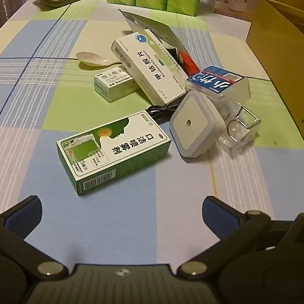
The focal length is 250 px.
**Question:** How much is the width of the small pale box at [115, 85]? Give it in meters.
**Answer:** Roughly 0.054 meters.

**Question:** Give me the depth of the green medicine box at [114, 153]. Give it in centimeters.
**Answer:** I'd say 25.1 centimeters.

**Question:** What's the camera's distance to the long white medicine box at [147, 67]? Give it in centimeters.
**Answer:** 33.2 centimeters or so.

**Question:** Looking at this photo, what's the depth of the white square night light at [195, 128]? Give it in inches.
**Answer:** About 10.6 inches from the camera.

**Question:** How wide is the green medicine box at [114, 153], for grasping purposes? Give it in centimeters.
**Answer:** Around 6.1 centimeters across.

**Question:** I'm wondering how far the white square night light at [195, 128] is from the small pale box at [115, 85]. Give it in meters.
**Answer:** About 0.128 meters apart.

